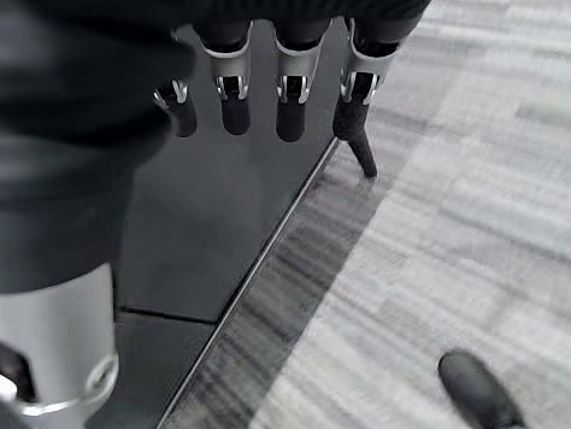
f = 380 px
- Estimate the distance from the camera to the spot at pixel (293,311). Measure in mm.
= 695
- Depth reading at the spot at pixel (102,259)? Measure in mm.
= 74
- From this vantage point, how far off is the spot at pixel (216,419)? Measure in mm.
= 673
